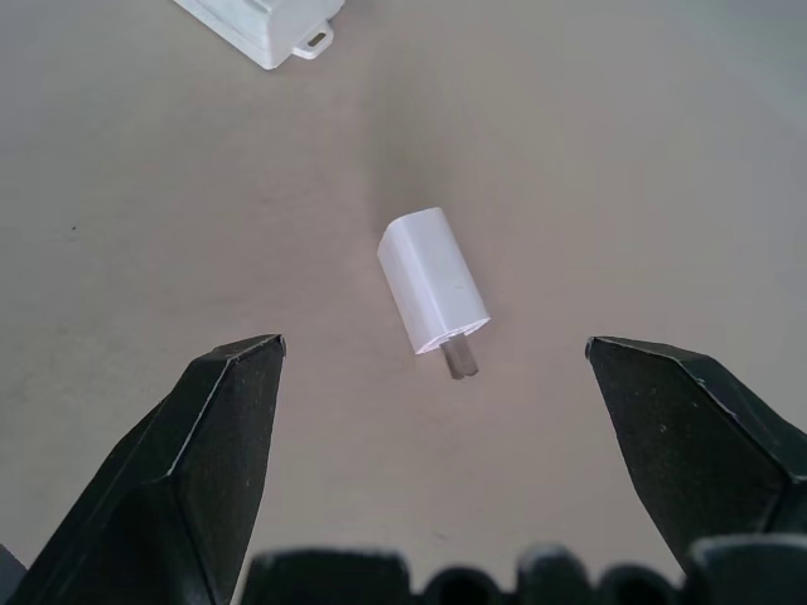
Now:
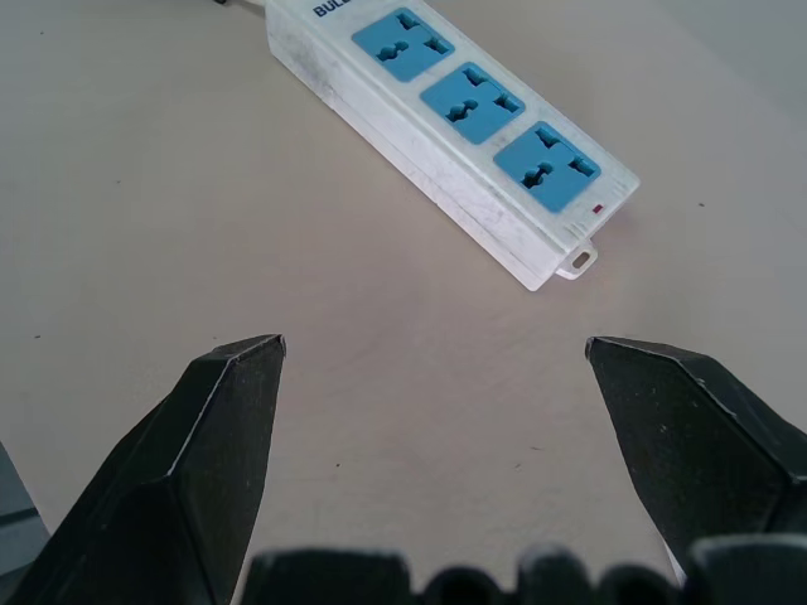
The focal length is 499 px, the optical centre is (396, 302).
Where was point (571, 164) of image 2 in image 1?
out of view
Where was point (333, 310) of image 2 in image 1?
[72, 104]
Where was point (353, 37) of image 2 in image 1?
out of view
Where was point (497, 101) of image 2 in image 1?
out of view
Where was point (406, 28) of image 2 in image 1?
out of view
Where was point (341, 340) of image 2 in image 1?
[81, 130]
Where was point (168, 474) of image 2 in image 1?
on the gripper
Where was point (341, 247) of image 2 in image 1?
[77, 45]
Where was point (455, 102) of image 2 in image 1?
out of view
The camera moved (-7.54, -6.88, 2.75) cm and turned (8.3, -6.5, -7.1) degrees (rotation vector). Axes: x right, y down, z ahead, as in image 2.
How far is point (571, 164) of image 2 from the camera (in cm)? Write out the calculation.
Same point in image 1: out of view, so can't triangulate
Depth by eye ≈ 20.3 cm
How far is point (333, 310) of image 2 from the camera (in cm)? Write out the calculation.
Same point in image 1: (72, 104)
Lens distortion: small
With the camera's turn undone = (72, 104) rotated by (-8.3, 6.5, 7.1) degrees = (179, 162)
Shift in x = 179 - 333 = -154 px
Pixels from centre = 179 - 396 = -217 px
Depth = (focal length × move right - pixels from centre × move ahead) / shift = (499 × (-7.54) - (-217) × 2.75) / (-154) = (-3762.46 - (-596.75)) / (-154) = -3165.71 / (-154) = 20.6 cm
